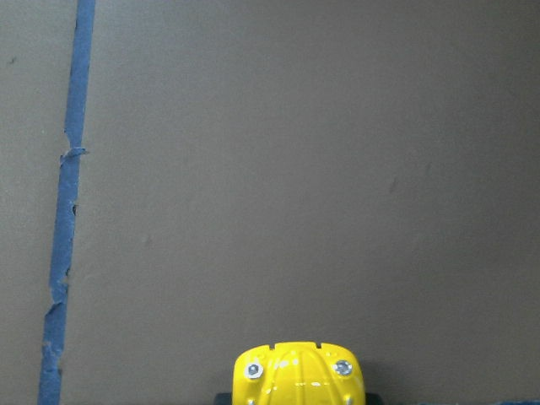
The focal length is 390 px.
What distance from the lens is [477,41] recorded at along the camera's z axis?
0.718ft

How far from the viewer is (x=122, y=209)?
198 mm

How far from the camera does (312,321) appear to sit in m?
0.185

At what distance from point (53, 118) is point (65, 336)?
11.2 cm

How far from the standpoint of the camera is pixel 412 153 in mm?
204

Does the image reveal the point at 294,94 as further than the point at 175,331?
Yes

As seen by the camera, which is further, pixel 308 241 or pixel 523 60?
pixel 523 60

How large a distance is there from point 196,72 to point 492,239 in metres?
0.176

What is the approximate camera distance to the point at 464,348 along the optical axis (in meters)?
0.182

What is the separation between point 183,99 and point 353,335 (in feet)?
0.486

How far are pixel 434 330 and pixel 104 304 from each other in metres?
0.157

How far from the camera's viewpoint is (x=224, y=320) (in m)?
0.185

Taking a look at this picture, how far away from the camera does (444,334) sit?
183 millimetres

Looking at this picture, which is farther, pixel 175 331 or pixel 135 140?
pixel 135 140

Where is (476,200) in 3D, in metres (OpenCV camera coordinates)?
(0.104, -0.002, 0.198)

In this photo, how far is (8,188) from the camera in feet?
0.657

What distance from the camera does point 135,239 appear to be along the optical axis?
194 millimetres

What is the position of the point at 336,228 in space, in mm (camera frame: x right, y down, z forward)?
(33, 12, 195)

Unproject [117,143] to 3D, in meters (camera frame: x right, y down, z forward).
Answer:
(-0.080, -0.032, 0.206)

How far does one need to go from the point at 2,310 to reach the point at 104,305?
0.049m

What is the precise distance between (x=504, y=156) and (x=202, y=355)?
181 millimetres
